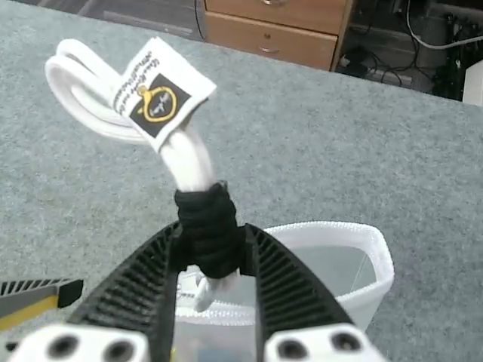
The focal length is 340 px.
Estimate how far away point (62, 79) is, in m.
0.13
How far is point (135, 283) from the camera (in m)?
0.10
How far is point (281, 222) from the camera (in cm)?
36.3
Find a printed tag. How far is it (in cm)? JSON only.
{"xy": [160, 90], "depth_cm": 11.4}
